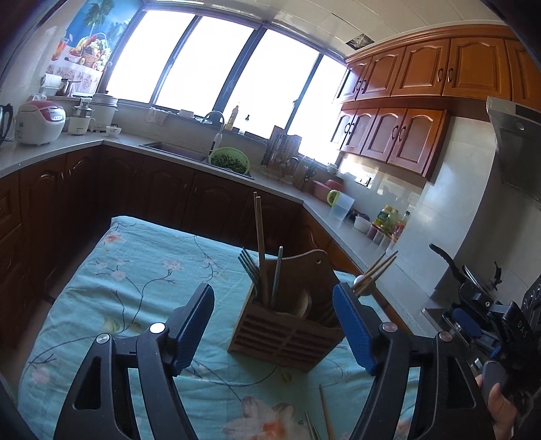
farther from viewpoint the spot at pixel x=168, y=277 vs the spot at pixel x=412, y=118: The spot at pixel x=412, y=118
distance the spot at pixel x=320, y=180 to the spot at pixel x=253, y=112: 878 millimetres
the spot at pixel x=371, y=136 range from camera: 1215 millimetres
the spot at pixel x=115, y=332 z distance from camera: 200 millimetres
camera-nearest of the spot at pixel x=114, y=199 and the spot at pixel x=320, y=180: The spot at pixel x=114, y=199
